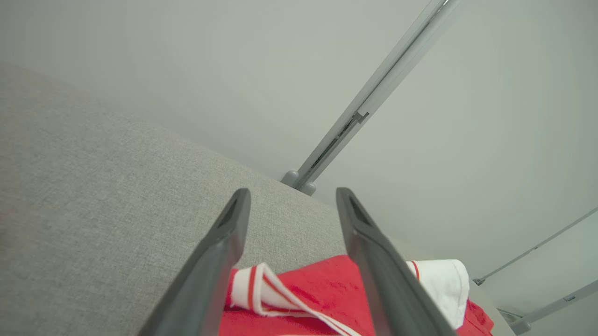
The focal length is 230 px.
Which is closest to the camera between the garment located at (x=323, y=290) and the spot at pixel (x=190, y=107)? the garment located at (x=323, y=290)
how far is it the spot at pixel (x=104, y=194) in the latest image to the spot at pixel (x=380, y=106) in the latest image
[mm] ~591 millimeters
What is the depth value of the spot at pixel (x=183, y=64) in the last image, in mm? ~510 millimeters
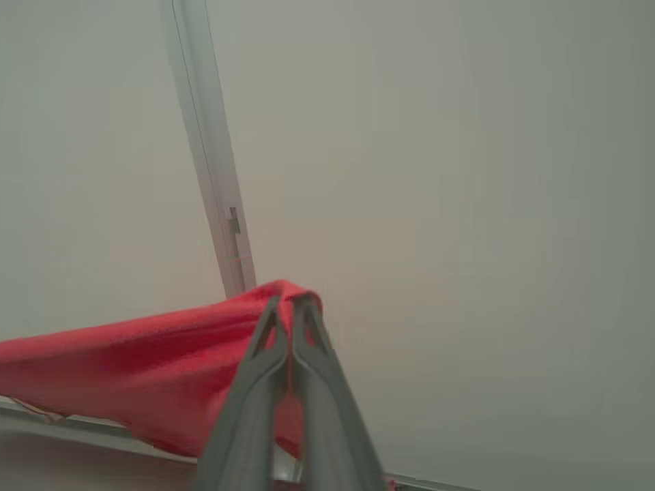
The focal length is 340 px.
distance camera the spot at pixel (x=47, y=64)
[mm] ~409 millimeters
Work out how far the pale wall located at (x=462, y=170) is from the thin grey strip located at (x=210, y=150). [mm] ~283 millimeters
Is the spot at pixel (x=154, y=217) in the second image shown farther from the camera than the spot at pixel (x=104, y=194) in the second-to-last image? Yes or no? yes
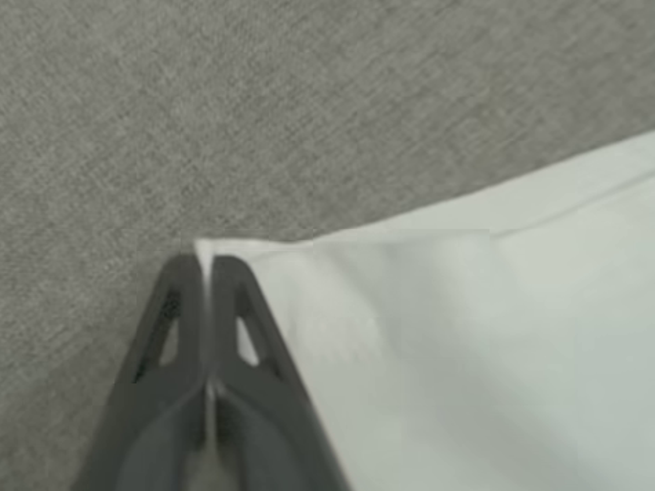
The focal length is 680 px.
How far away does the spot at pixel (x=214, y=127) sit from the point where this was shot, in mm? ~124 millimeters
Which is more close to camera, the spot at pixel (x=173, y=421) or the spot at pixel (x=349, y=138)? the spot at pixel (x=173, y=421)
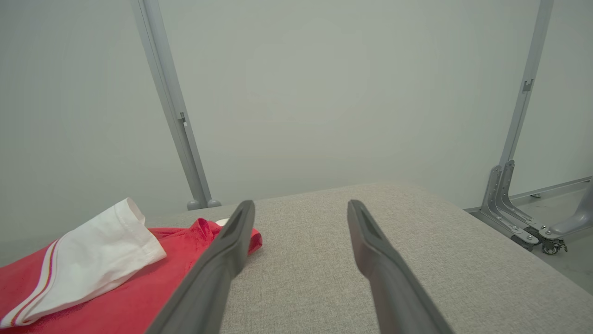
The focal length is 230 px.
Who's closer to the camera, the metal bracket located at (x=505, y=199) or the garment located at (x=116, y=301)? the garment
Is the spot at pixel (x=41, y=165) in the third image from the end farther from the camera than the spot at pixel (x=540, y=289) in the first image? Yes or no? no
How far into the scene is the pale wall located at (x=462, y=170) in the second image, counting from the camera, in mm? ~349 millimeters
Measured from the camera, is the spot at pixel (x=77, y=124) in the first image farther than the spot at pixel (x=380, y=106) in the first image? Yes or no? no
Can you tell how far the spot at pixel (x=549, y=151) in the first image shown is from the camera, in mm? ~685 millimeters
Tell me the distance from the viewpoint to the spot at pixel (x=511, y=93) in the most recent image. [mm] ~671 millimeters
